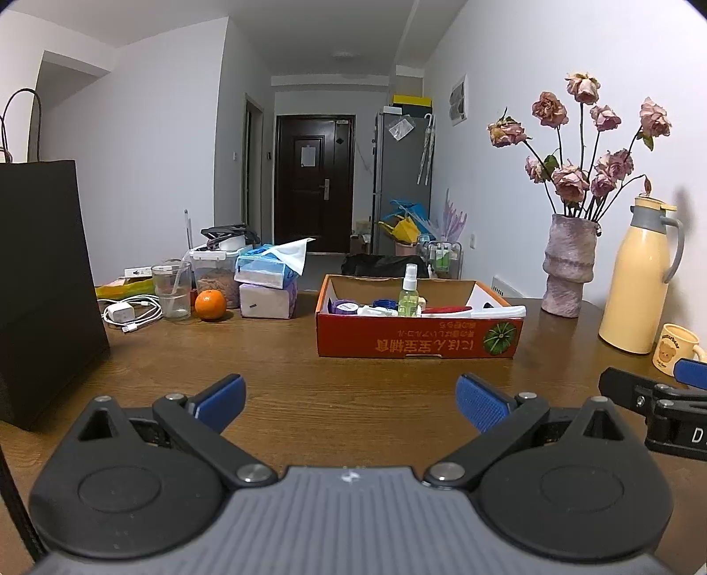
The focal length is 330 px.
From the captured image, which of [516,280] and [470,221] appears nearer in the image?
[516,280]

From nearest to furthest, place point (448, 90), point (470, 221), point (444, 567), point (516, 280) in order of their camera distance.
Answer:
point (444, 567)
point (516, 280)
point (470, 221)
point (448, 90)

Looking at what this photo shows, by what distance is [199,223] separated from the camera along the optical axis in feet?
8.76

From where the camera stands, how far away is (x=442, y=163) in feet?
8.71

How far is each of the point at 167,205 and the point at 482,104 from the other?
267.5 centimetres

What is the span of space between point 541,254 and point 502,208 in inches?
18.56

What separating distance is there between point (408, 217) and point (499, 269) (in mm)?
1360

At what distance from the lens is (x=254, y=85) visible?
3.28m

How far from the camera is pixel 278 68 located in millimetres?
3711

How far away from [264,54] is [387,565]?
447.1 centimetres

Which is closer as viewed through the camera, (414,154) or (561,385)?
(561,385)

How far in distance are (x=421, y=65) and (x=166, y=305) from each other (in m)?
3.86

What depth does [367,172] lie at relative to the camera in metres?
4.68

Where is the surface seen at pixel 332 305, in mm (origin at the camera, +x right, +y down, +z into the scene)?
(-37, 20, 614)

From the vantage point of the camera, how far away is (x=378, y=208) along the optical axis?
3.15m

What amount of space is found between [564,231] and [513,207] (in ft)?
3.05

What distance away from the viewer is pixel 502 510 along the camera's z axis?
0.04 meters

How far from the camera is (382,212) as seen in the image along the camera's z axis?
3152 mm

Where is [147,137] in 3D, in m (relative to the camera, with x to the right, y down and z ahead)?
(-1.904, -1.458, 2.386)

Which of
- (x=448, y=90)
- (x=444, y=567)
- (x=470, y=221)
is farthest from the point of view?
(x=448, y=90)

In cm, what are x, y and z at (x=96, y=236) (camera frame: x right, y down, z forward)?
(-262.8, -59.7, 262.0)

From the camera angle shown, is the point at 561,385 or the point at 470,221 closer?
the point at 561,385

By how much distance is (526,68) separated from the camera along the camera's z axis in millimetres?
1138
